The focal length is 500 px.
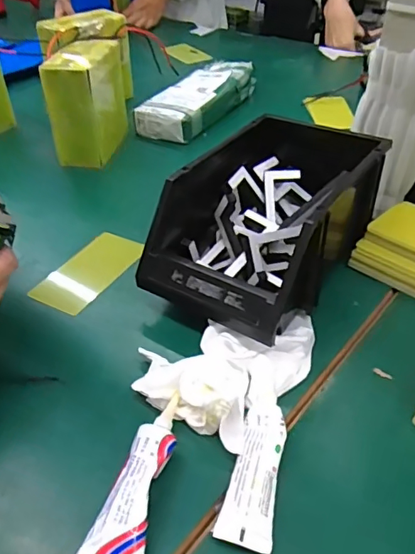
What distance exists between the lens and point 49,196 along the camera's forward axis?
28.29 inches

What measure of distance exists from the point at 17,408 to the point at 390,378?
1.059ft

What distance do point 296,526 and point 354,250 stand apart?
30.6cm

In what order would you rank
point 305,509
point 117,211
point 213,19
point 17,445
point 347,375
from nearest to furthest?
1. point 305,509
2. point 17,445
3. point 347,375
4. point 117,211
5. point 213,19

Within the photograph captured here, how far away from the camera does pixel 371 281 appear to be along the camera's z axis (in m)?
0.546

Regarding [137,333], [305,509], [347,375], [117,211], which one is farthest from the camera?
[117,211]

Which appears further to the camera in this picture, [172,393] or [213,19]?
[213,19]

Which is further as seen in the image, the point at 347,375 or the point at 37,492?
the point at 347,375

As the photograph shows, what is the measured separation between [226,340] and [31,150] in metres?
0.540

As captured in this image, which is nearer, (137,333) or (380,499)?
(380,499)

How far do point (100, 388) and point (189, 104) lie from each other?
537 millimetres

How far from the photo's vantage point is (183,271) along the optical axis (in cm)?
47.8

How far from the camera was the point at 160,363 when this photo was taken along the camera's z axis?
1.465 feet

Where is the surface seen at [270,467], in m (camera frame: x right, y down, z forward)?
(0.046, 0.139, 0.363)

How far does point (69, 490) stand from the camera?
0.383 meters

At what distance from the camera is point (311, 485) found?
1.207 feet

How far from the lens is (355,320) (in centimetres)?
50.3

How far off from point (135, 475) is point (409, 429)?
222 mm

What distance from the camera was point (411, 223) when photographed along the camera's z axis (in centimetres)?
55.3

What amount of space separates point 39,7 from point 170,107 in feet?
3.317

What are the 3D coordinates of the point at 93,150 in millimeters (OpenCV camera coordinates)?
(-169, -188, 749)

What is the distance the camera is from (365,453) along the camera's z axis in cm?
39.1

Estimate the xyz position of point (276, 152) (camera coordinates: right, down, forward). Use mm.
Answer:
(84, -151, 624)
